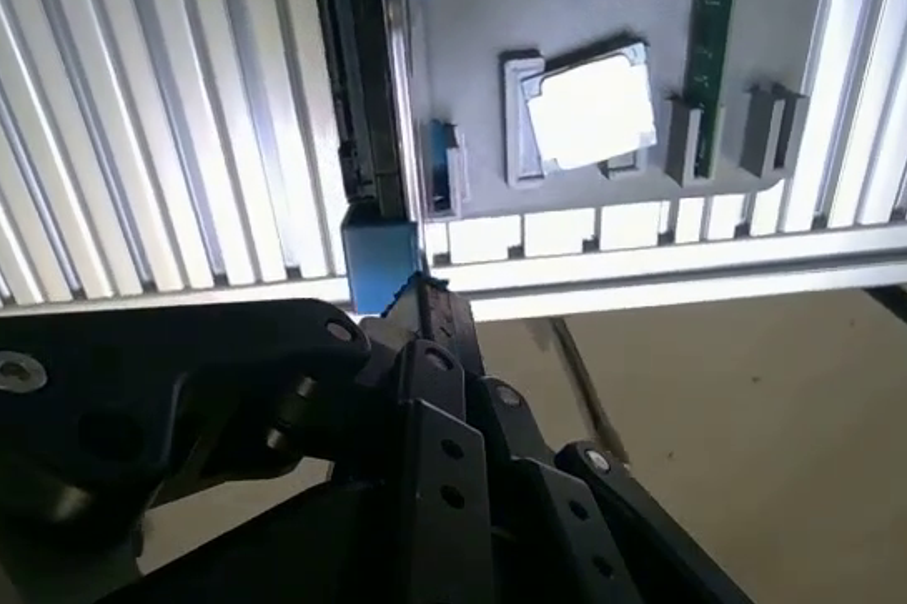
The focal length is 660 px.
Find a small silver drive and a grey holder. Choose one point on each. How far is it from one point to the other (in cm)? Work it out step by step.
Small silver drive: at (594, 112), depth ≈ 29.2 cm
Grey holder: at (545, 12), depth ≈ 28.2 cm
Offset across the image ≈ 4.6 cm
Depth offset = 29.2 - 28.2 = 1.0 cm
Distance = sqrt(offset across the image^2 + depth offset^2) = sqrt(4.6^2 + 1.0^2) = 4.7 cm
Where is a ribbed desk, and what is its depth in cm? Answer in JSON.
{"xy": [95, 128], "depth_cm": 32.6}
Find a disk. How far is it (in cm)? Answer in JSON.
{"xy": [358, 112], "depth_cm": 16.2}
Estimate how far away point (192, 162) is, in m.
0.333
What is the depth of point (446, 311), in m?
0.151
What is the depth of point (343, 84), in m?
0.159
